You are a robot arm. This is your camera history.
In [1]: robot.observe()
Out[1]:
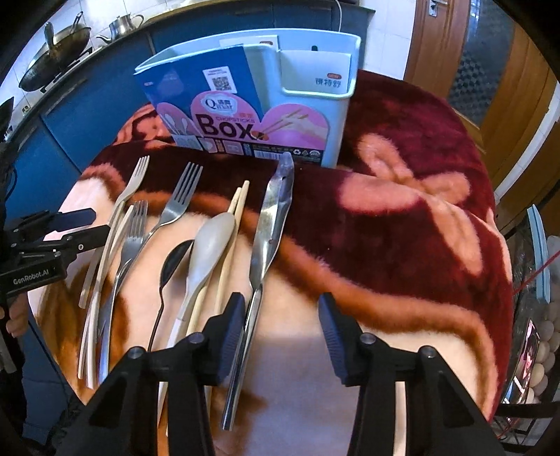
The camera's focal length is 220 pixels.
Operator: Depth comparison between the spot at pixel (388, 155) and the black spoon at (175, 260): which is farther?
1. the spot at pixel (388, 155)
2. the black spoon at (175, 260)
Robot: 1
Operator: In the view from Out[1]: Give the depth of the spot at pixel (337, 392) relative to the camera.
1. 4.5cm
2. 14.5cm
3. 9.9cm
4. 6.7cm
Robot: 3
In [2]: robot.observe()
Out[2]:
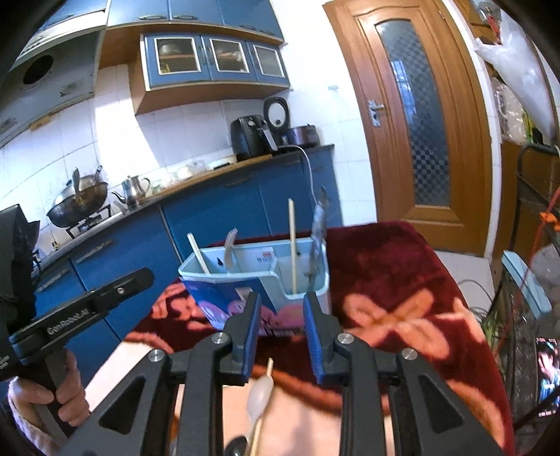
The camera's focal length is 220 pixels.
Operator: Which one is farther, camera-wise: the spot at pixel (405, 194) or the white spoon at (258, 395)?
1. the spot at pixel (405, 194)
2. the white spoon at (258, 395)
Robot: 1
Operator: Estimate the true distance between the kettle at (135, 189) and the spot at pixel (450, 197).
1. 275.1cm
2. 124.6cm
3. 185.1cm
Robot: 3
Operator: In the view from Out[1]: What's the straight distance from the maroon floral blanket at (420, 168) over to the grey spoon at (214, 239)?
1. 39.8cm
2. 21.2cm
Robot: 2
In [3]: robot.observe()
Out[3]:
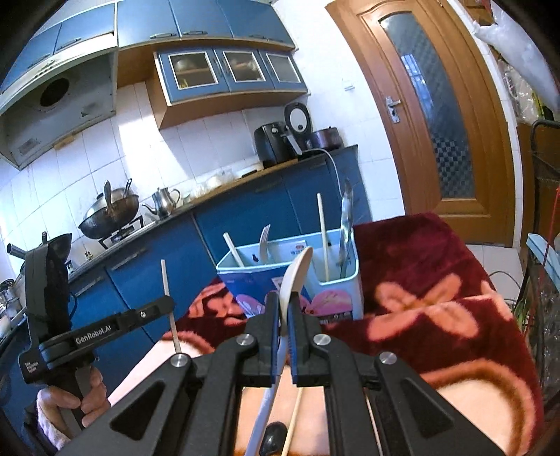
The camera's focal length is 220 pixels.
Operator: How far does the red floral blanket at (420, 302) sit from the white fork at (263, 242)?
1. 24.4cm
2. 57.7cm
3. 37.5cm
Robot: 1
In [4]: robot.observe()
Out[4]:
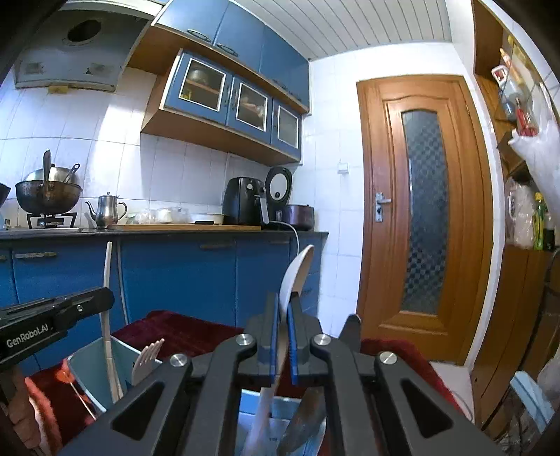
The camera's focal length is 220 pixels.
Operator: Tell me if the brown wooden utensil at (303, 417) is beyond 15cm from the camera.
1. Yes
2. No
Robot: 2
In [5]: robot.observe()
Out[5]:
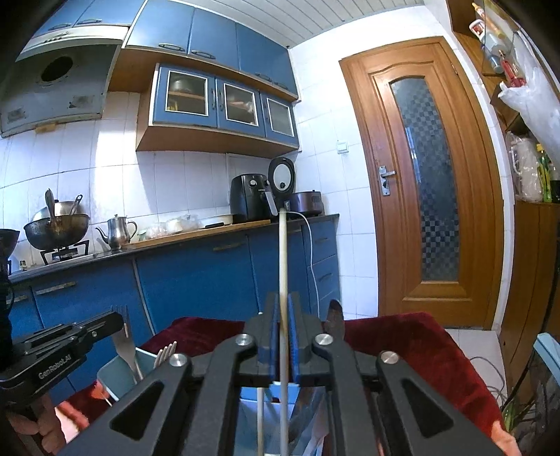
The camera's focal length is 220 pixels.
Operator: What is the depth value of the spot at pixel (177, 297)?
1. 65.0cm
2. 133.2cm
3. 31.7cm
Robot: 1
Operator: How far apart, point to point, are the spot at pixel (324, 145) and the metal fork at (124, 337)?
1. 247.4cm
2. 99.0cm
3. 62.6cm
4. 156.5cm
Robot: 4
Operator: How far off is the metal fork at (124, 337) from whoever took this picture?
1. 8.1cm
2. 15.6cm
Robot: 2
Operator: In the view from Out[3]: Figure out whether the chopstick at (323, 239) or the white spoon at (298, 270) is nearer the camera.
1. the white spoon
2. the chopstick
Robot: 1
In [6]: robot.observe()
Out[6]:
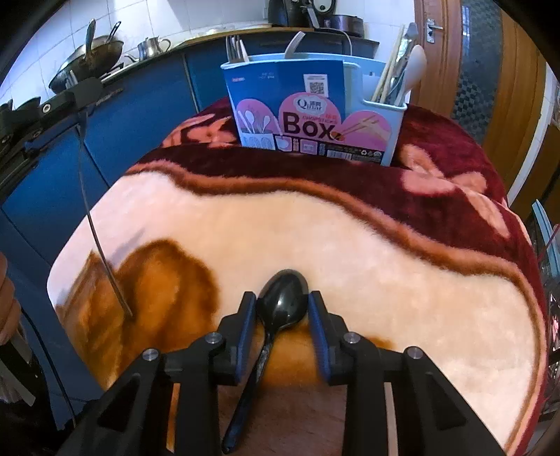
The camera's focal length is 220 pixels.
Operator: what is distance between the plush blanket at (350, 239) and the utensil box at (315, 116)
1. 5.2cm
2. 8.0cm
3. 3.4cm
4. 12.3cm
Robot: 4
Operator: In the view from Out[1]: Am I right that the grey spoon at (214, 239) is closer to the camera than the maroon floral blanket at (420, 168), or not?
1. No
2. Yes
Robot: 2
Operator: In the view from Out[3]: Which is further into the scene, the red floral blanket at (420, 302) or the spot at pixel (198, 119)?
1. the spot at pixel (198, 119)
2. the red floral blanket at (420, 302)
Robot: 1
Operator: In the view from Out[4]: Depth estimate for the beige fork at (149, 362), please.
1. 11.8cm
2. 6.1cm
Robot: 1
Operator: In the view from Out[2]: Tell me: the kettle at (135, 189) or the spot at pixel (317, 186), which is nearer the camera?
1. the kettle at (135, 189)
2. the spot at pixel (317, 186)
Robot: 1
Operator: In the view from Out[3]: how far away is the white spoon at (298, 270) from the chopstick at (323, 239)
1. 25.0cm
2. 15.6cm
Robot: 2
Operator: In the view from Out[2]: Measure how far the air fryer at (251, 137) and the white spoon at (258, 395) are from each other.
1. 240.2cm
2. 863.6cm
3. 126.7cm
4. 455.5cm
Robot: 3
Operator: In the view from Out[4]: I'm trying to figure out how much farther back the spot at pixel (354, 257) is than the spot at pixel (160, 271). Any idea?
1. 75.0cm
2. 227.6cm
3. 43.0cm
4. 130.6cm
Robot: 1
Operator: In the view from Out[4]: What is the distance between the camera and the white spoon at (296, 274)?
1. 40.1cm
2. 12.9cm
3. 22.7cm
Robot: 2
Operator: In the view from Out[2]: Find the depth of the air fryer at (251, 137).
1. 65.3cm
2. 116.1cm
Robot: 2
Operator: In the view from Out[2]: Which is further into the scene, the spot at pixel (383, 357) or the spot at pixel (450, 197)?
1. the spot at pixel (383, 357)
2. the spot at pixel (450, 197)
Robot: 2
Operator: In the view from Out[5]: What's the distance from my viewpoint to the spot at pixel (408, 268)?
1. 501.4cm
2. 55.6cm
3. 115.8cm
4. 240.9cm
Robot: 3
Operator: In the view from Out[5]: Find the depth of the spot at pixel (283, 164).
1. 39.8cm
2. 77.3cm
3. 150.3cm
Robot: 3
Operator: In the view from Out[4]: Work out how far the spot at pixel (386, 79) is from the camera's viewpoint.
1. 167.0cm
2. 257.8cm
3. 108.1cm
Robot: 3
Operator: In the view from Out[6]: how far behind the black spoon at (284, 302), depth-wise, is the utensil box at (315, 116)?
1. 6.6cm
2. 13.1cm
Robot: 1
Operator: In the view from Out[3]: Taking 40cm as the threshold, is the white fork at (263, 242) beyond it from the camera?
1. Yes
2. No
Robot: 2
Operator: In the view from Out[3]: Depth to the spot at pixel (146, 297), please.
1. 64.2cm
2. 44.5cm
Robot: 1
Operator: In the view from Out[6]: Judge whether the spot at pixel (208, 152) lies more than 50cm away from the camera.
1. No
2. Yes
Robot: 1
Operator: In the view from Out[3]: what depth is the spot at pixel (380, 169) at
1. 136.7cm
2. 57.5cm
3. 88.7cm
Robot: 1
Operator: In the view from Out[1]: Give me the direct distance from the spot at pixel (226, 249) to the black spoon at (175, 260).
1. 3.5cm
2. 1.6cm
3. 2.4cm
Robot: 1
